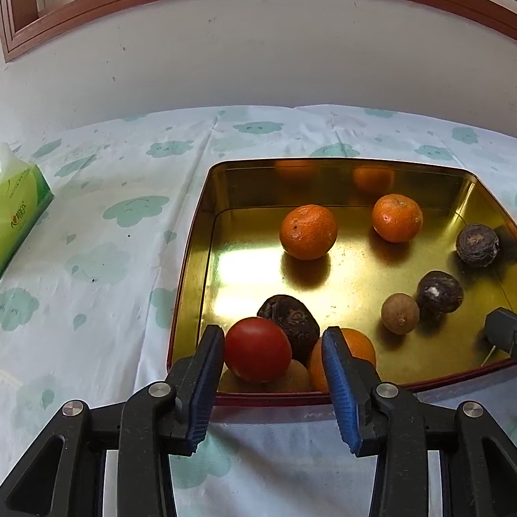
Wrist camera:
Someone ordered these by distance from the lens, farthest first: the red tomato at (258, 350), then the orange at (308, 228). Is that wrong or correct? Answer in JSON. Answer: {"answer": "wrong"}
If a visual-servo error is the dark wrinkled fruit at (478, 241)'s pixel position minus the red tomato at (258, 350)'s, does the x part of that error point left or right? Answer in JSON. Answer: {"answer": "right"}
If the orange at (308, 228) were spun around to face directly toward the dark wrinkled fruit at (478, 241), which side of the picture would it be facing, left or right? Answer in JSON. Answer: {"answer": "right"}
If your eyes travel down the frame, which of the red tomato at (258, 350) or the orange at (308, 228) is the final one they meet? Answer in JSON. Answer: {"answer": "the red tomato"}
Assuming identical actual sizes, which would cover more pixels: the red tomato at (258, 350) or the orange at (308, 228)? Answer in JSON. Answer: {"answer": "the red tomato"}
